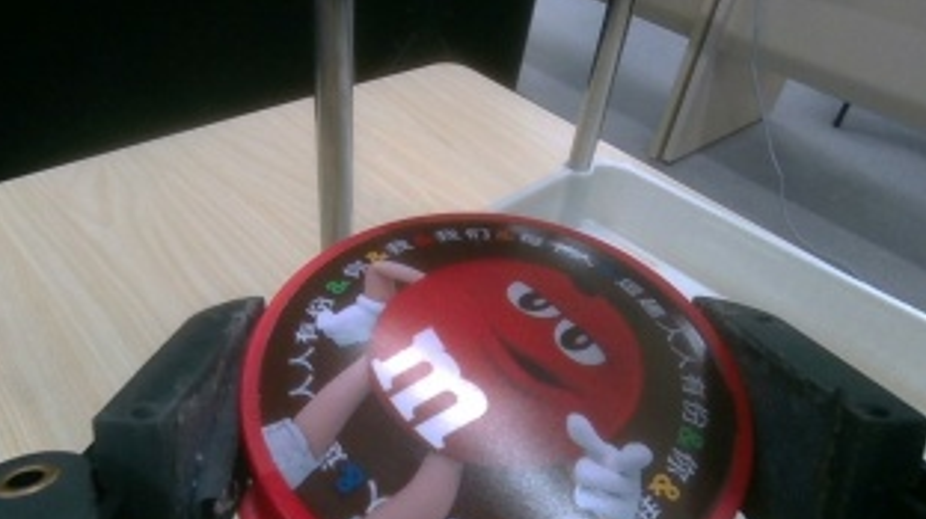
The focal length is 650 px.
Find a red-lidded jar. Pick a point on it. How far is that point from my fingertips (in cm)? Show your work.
Where the fingertips would meet: at (468, 331), depth ≈ 11.2 cm
Red-lidded jar: at (500, 413), depth ≈ 8.0 cm
Ahead = object depth - fingertip depth = 8.0 - 11.2 = -3.2 cm
Right of the fingertips ≈ 0.1 cm
Down from the fingertips ≈ 0.8 cm
Total distance = √(ahead² + right² + down²) = √((-3.2)² + 0.1² + 0.8²) = 3.3 cm
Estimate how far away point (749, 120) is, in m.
2.003
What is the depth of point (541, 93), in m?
1.996
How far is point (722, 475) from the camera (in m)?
0.077
